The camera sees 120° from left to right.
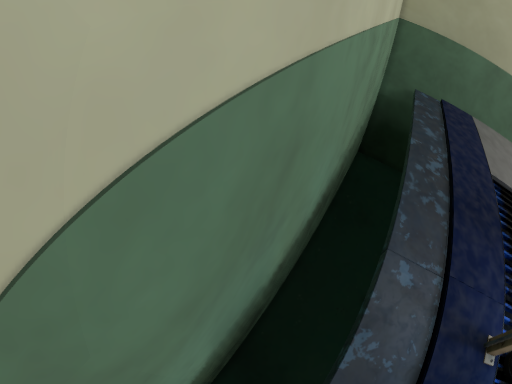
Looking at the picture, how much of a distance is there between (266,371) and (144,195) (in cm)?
109.6

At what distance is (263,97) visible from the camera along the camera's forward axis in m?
0.17

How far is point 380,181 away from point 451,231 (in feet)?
3.91

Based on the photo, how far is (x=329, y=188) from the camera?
958 millimetres

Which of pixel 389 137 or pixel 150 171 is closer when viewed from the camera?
pixel 150 171

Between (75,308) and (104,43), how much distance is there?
0.391 ft

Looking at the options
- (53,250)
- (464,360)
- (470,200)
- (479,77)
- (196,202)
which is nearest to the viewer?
(53,250)

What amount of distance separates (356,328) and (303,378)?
2.325 ft

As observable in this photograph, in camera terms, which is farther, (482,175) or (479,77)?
(479,77)

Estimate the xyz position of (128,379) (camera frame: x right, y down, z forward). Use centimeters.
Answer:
(-12.5, 18.3, 16.7)

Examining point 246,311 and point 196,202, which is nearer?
point 196,202

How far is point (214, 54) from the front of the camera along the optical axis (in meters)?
0.11

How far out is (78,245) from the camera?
0.272 ft

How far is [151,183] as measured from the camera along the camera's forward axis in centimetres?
11.0

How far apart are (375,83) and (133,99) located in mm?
1173

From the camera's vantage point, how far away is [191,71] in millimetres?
102

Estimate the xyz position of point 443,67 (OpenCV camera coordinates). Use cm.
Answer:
(115.9, -77.0, 106.1)

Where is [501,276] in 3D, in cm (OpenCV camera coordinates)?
(70.1, 24.1, 41.5)

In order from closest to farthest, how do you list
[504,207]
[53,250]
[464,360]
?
1. [53,250]
2. [464,360]
3. [504,207]

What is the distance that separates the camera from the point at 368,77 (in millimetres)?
651

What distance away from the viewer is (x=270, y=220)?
1.123 feet

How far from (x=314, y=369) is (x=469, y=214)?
0.89 meters

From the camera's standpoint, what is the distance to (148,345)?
0.18 meters
